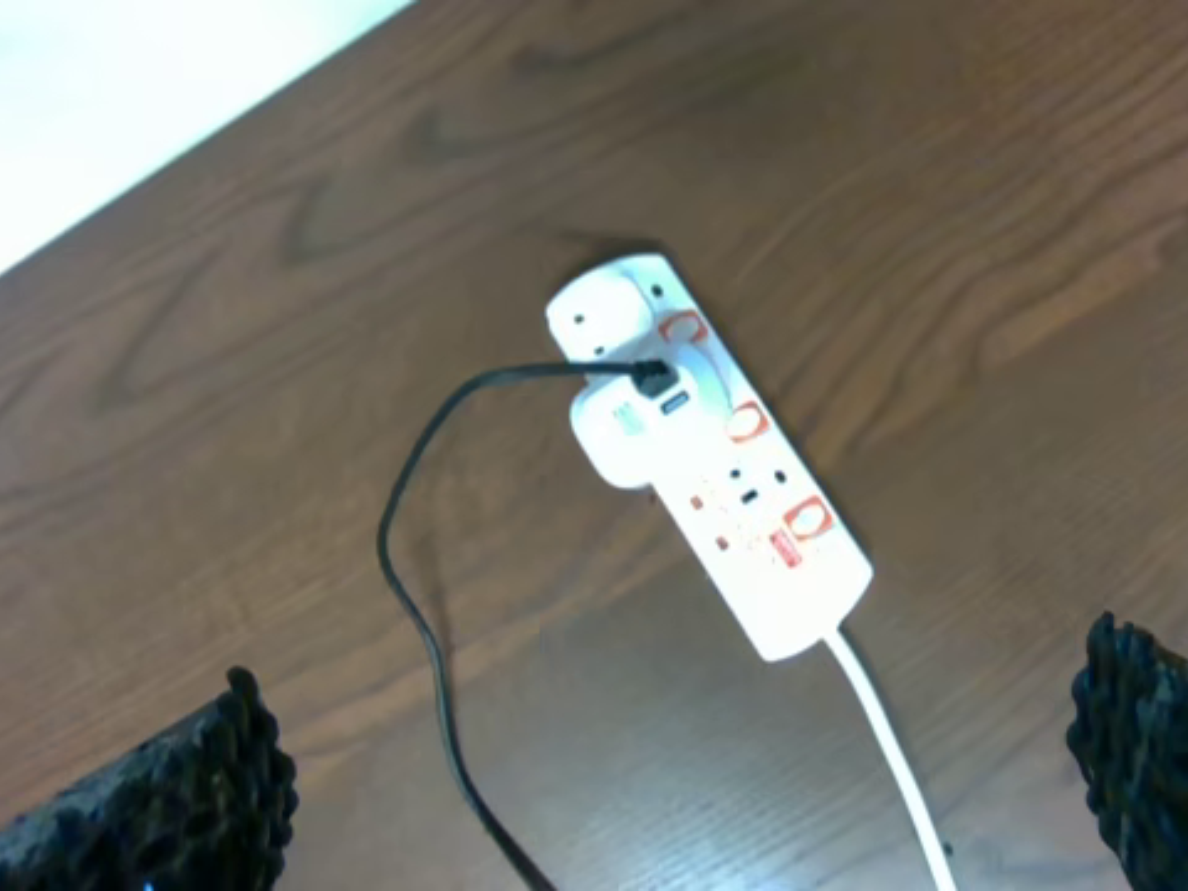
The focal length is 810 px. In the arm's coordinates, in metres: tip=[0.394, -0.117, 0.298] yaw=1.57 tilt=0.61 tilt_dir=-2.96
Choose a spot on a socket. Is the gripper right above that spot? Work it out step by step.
Socket: at (689, 441)
Going straight down, the gripper lands at: (731, 621)
Error right in the picture ~ -0.016 m
Error up in the picture ~ 0.080 m
Picture right, in the arm's axes = (cos(yaw), sin(yaw)) = (cos(1.57), sin(1.57)) = (0.001, 1.000)
Picture up, in the arm's axes = (-sin(yaw), cos(yaw)) = (-1.000, 0.001)
Move = error right * picture right + error up * picture up = -0.016 * (0.001, 1.000) + 0.080 * (-1.000, 0.001) = (-0.080, -0.016) m
Target = tip + move = (0.394, -0.117) + (-0.080, -0.016) = (0.314, -0.133) m
Length of the move = sqrt((-0.080)**2 + (-0.016)**2) = 0.082 m
Lined up (within 0.02 m)? 0.082 >= 0.02, so no
